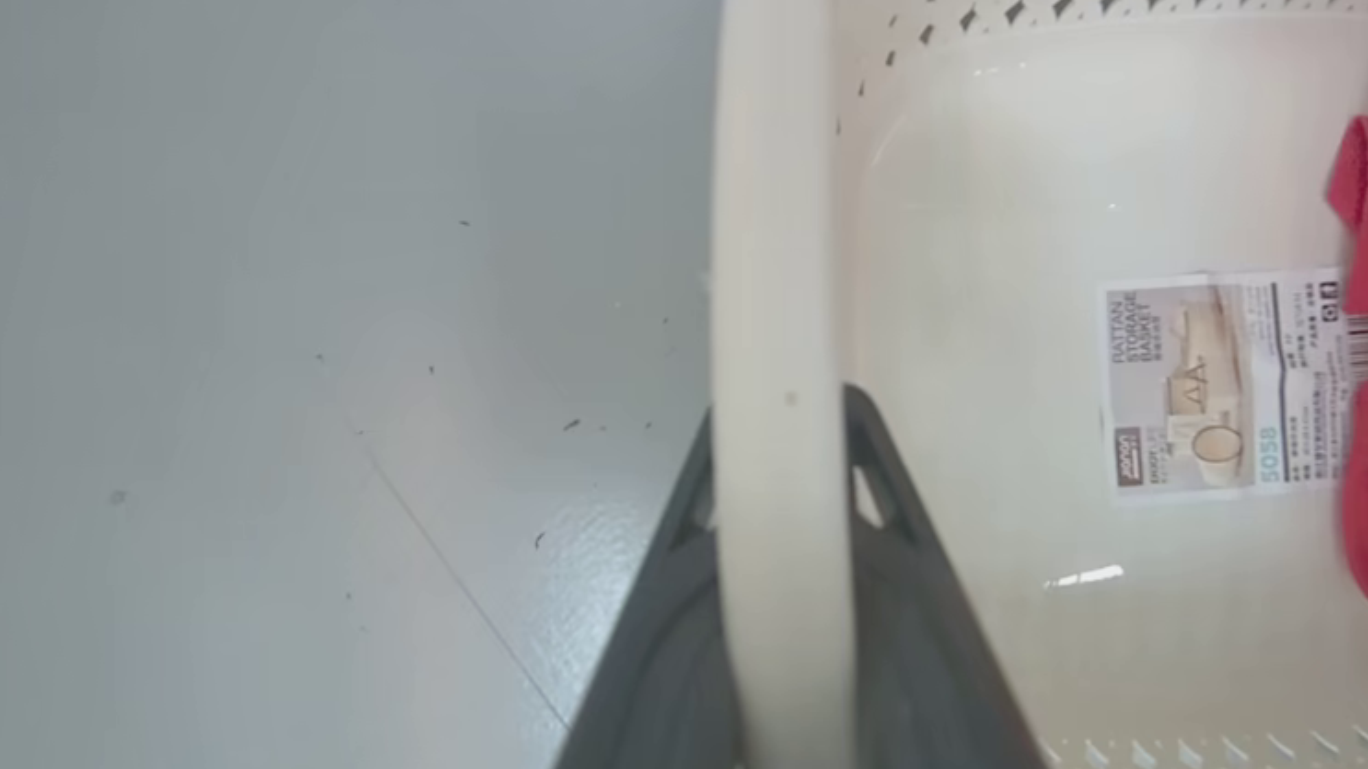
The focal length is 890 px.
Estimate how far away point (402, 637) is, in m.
0.221
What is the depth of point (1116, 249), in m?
0.231
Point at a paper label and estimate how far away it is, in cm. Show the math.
Position in the image: (1241, 355)
Endpoints: (1246, 273), (1256, 492)
Apparent size = √((1256 - 1246)² + (492 - 273)²) = 219 px
Actual size ≈ 5.8 cm
Distance = focal length · actual size / apparent size = 890 · 5.8 / 219 = 23.6 cm
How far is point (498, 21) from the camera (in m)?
0.225
